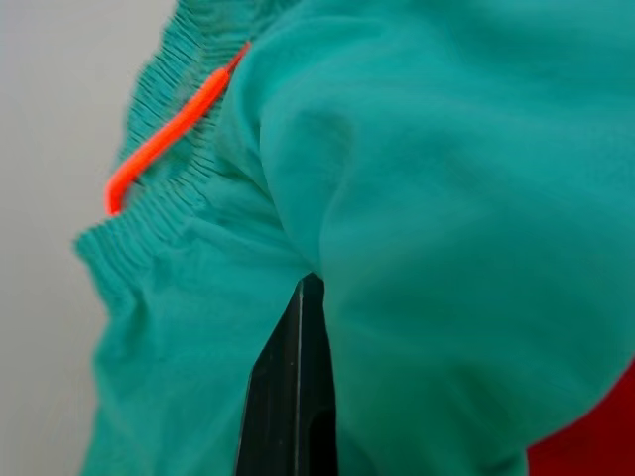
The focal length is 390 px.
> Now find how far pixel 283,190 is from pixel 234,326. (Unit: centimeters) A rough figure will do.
4 centimeters
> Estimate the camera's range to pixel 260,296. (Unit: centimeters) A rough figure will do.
10 centimeters
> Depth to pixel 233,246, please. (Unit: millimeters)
107 millimeters
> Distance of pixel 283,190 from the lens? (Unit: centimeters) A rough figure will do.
9 centimeters
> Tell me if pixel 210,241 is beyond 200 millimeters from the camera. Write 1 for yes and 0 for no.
0
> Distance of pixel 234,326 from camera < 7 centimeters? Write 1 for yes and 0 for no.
0
